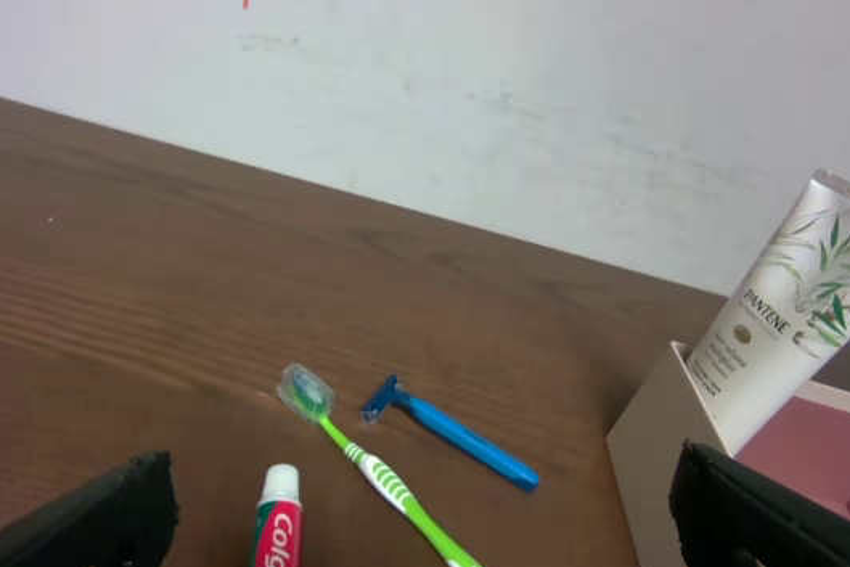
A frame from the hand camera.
Facing the lens head-on, would the white tube at (839,259) be off to your left or right? left
Would a hand coming straight in from the left edge of the frame pass the white tube at (839,259)'s horizontal position before reaching the red toothpaste tube at (278,508)'s? no
